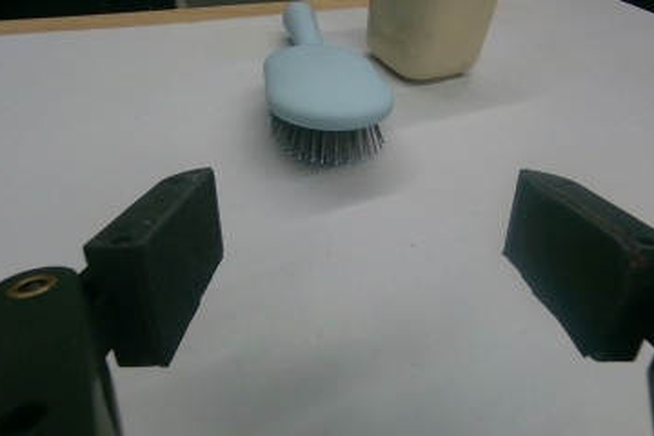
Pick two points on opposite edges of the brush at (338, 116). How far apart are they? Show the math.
True span ~ 9.0 cm
Opposite edges: (272, 54), (376, 151)
Span in the image = sqrt((376 - 272)**2 + (151 - 54)**2) = 142 px
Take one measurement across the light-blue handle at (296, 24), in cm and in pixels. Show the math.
True span ~ 2.6 cm
Opposite edges: (285, 28), (315, 20)
Span in the image = sqrt((315 - 285)**2 + (28 - 20)**2) = 31 px
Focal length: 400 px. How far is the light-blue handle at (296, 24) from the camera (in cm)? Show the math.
Distance from the camera = focal length * true span / span in the image = 400 * 2.6 / 31 = 33.5 cm
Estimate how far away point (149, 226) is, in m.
0.075
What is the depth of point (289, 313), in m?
0.163
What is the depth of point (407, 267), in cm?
18.6
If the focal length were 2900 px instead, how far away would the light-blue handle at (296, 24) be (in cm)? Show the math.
Distance from the camera = focal length * true span / span in the image = 2900 * 2.6 / 31 = 243.2 cm
